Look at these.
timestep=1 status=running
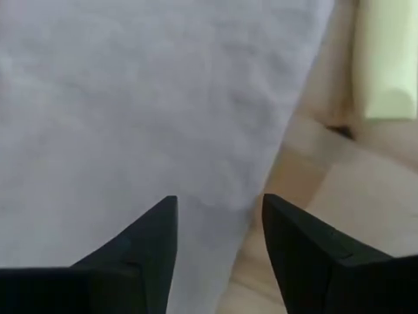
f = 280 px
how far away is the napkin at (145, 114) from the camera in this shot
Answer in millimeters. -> 116
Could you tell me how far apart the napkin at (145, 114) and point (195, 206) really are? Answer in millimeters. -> 45
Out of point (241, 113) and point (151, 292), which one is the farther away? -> point (241, 113)
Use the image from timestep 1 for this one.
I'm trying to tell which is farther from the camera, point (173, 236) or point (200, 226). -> point (200, 226)
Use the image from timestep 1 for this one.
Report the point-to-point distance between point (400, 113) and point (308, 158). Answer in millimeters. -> 36
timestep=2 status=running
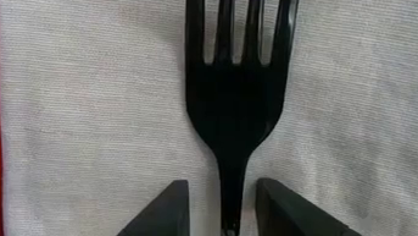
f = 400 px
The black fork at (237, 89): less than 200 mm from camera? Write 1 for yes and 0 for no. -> 1
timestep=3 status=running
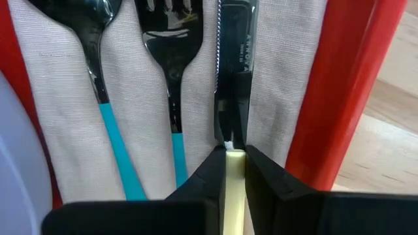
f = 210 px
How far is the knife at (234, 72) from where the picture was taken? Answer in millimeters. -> 91
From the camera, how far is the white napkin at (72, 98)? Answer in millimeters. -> 97
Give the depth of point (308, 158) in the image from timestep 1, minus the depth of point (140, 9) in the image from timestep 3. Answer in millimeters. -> 36
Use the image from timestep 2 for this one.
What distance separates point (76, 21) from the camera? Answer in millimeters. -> 106
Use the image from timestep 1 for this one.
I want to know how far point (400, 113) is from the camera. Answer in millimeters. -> 106
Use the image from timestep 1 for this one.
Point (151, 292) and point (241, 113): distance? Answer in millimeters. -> 78
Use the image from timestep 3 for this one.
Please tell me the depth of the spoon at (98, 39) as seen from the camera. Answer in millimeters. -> 90
